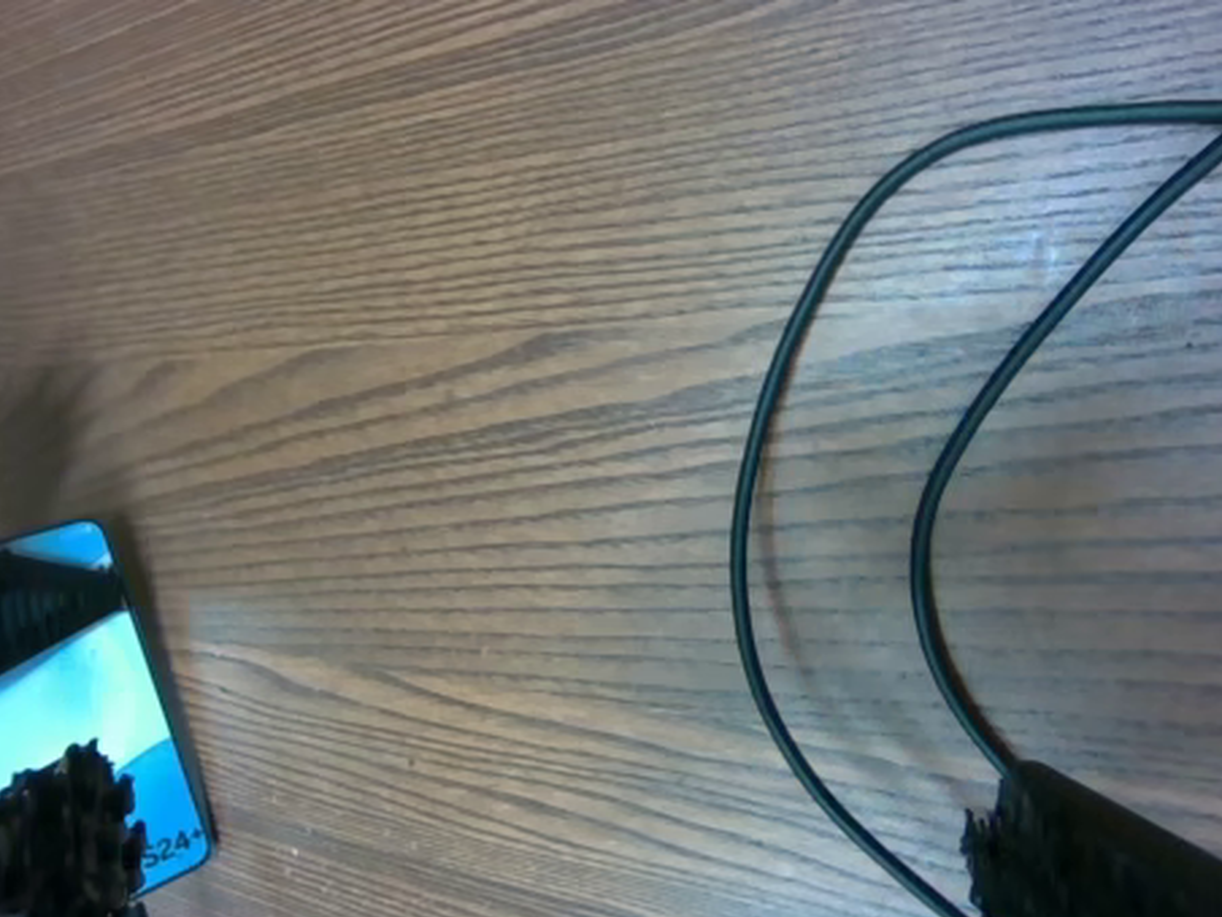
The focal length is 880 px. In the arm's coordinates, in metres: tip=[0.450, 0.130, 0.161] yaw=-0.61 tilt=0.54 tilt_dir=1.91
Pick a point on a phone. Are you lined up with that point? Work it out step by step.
Phone: pixel (82, 693)
Where the gripper would land: (839, 543)
Offset right in the picture ~ -0.302 m
Offset up in the picture ~ -0.089 m
Picture right, in the arm's axes = (cos(yaw), sin(yaw)) = (cos(-0.61), sin(-0.61)) = (0.820, -0.573)
Picture up, in the arm's axes = (-sin(yaw), cos(yaw)) = (0.573, 0.820)
Move = offset right * picture right + offset up * picture up = -0.302 * (0.820, -0.573) + (-0.089) * (0.573, 0.820) = (-0.299, 0.100) m
New position = tip + move = (0.450, 0.130) + (-0.299, 0.100) = (0.151, 0.230) m
Distance to move = sqrt((-0.299)**2 + 0.100**2) = 0.315 m
Lined up (within 0.02 m)? 0.315 >= 0.02, so no
